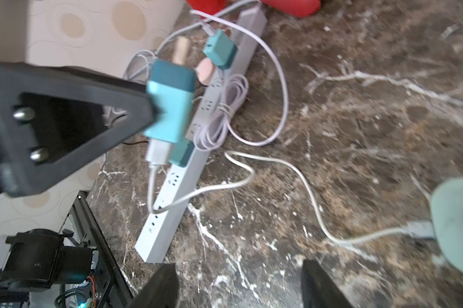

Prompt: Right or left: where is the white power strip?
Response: left

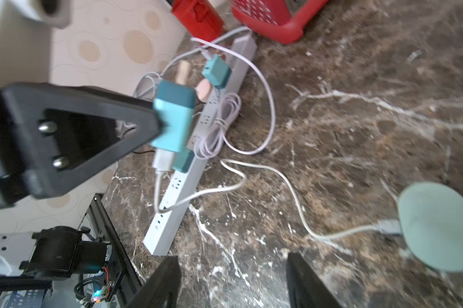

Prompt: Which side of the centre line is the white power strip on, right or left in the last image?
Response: left

